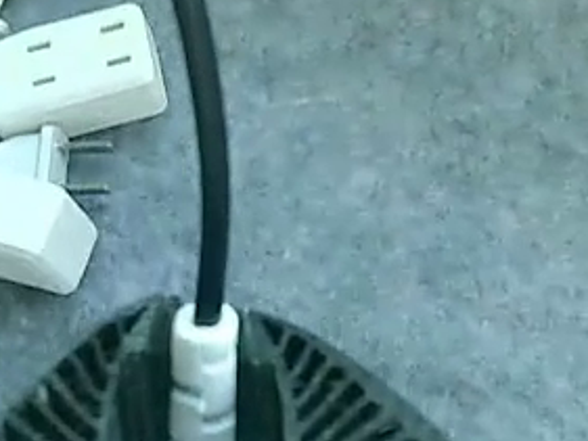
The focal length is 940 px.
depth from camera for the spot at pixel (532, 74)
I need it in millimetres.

267 mm.

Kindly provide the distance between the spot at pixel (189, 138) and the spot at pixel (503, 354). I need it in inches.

4.1 in.

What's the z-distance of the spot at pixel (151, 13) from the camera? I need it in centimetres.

28.8 cm.

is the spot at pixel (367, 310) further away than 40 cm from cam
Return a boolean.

False

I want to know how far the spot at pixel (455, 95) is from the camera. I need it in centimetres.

26.6 cm.

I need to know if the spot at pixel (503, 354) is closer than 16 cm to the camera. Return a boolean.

False

